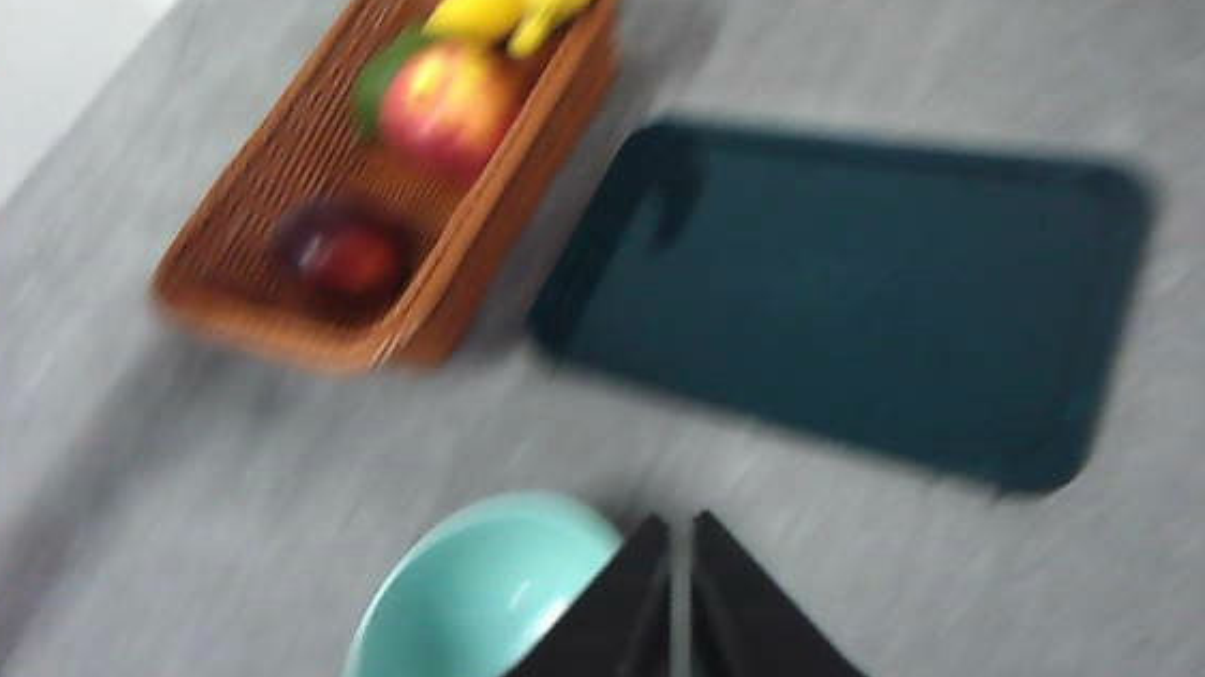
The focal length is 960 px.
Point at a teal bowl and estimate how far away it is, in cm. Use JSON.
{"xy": [455, 626], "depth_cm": 39.2}
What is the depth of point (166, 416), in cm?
55.8
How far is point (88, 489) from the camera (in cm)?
54.9
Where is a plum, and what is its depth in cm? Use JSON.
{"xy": [341, 253], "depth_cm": 50.0}
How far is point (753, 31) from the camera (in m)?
0.551
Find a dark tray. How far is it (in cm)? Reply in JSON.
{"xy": [852, 296], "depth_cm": 43.3}
